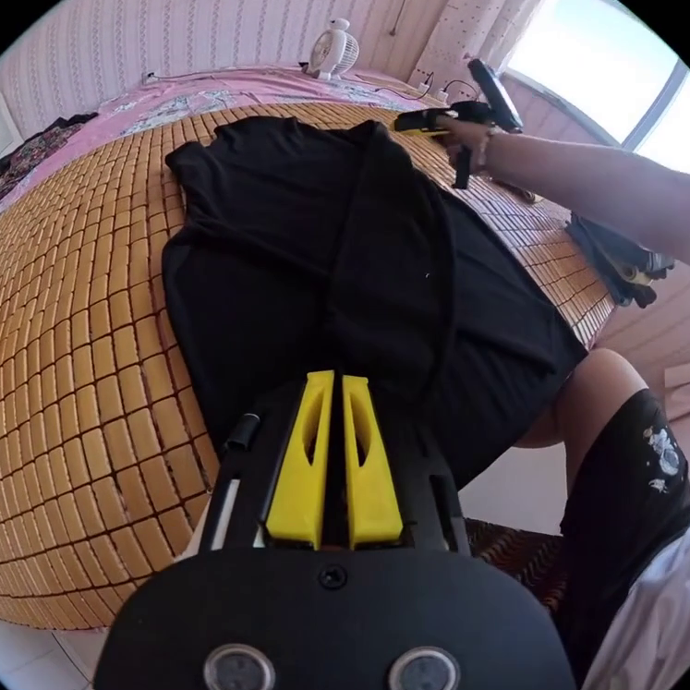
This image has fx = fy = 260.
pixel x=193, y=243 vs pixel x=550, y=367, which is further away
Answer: Pixel x=550, y=367.
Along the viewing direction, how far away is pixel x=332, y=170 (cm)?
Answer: 40.1 centimeters.
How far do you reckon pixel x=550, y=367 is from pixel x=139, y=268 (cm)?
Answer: 55.1 centimeters.
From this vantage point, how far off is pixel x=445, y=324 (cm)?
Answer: 28.9 centimeters.
